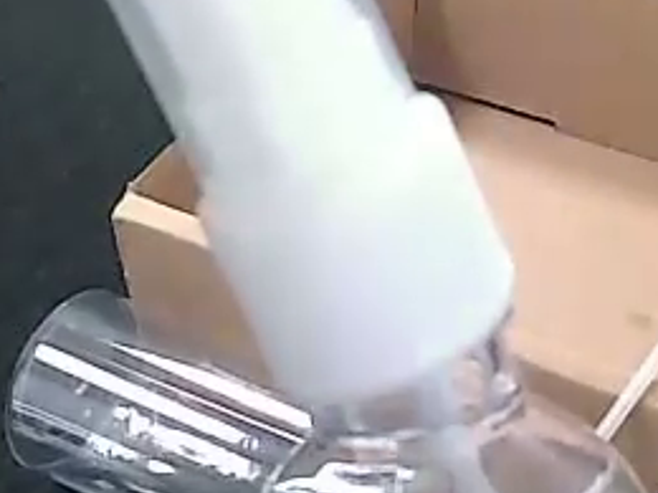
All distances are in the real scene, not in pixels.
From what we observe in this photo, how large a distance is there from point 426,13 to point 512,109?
40 mm

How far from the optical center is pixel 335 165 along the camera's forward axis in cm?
10.1

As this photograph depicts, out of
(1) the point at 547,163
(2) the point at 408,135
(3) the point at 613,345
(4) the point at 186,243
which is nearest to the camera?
(2) the point at 408,135

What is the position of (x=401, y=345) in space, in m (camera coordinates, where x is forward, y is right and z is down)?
(0.104, 0.007, 0.009)

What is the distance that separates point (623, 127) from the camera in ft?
1.155

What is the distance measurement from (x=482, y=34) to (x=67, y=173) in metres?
0.132

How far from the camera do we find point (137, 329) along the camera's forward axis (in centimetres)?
24.7

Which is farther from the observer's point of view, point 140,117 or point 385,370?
point 140,117

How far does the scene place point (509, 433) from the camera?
0.112 metres

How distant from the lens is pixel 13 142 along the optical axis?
0.358 m

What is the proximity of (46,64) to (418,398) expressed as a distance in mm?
311

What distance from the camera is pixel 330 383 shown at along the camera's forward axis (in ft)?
0.348

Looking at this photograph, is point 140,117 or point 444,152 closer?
point 444,152

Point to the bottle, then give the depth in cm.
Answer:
(454,463), 10.9 cm

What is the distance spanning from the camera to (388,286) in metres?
0.102

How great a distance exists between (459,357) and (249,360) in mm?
146

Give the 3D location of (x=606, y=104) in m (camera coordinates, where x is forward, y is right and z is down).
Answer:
(0.352, 0.085, -0.043)

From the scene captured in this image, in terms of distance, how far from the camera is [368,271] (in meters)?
0.102
